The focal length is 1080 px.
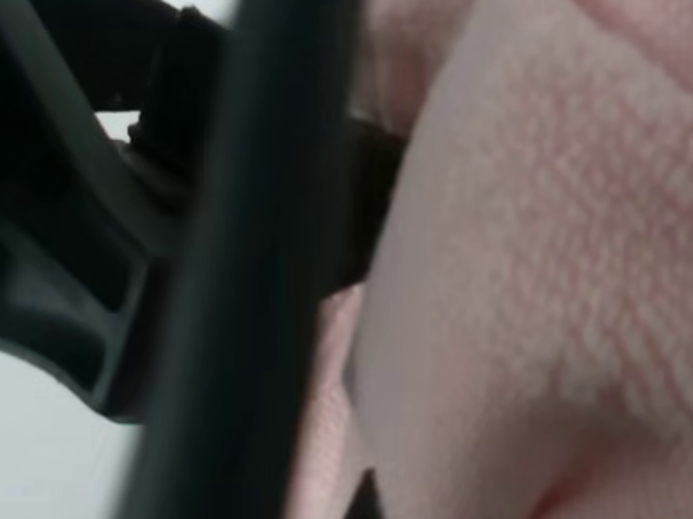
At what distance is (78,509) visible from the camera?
301mm

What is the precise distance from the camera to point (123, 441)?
0.285 metres

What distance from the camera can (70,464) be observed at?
30.1 centimetres

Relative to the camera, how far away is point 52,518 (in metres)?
0.310
